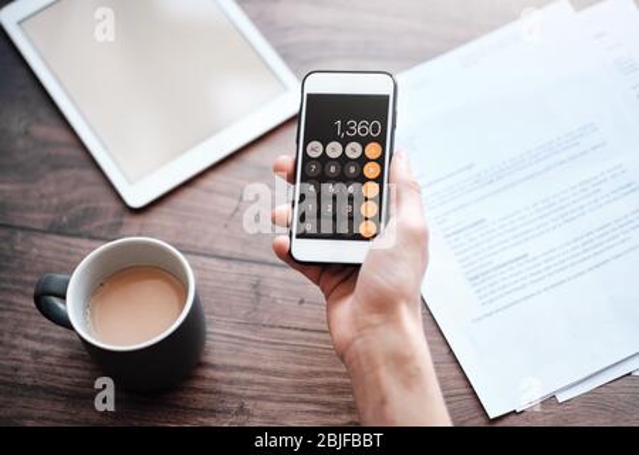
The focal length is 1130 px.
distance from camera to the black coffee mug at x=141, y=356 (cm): 74.6
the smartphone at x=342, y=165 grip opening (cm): 6.4
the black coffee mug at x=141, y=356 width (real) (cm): 9.2
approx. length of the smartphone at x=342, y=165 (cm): 13.7
